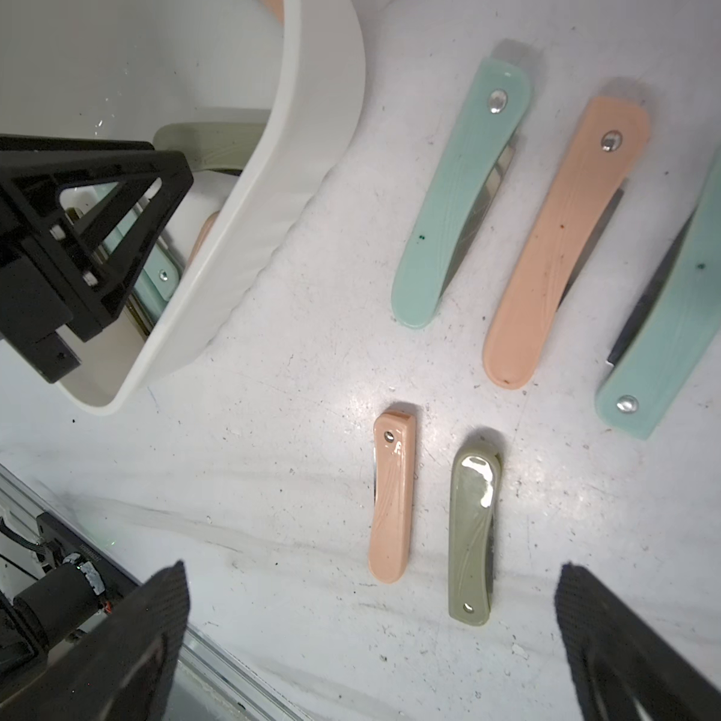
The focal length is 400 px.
How far am I from the mint-green knife near <476, 156>, measured at the fingertips? roughly 13.9 centimeters
